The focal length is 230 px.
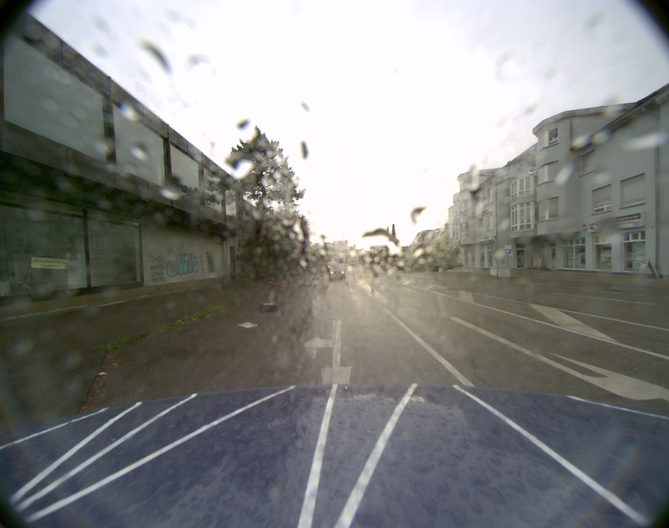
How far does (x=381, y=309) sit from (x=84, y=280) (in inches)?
392

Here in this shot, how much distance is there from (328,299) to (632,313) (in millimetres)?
9700

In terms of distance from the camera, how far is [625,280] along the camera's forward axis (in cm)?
1332

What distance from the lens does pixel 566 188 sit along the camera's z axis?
17671mm

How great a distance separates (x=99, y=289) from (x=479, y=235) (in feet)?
109

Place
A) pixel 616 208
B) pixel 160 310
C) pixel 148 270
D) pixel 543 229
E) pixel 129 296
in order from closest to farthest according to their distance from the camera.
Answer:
pixel 160 310 → pixel 129 296 → pixel 148 270 → pixel 616 208 → pixel 543 229

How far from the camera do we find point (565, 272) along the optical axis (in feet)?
61.4

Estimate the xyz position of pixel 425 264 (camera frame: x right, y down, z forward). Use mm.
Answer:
(17608, -412, 45996)

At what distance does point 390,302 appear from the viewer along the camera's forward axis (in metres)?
9.83

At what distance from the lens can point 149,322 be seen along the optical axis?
21.1ft

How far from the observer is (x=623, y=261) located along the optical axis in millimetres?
14690

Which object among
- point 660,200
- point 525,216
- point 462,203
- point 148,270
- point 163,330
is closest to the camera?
point 163,330

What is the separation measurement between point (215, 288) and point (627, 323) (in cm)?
1798

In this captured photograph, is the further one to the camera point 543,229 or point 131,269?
point 543,229

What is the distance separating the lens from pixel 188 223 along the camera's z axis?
1161 centimetres

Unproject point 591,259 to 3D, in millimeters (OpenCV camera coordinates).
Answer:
(18273, -527, 16796)

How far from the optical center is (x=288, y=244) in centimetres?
2284

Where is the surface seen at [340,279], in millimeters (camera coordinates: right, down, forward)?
(538, 1390, 24829)

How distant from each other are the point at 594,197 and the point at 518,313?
1706 centimetres

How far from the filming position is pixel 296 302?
34.3 ft

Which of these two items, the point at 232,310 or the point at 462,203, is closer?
the point at 232,310

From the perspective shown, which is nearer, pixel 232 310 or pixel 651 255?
pixel 232 310

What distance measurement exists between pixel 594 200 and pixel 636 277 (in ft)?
20.8
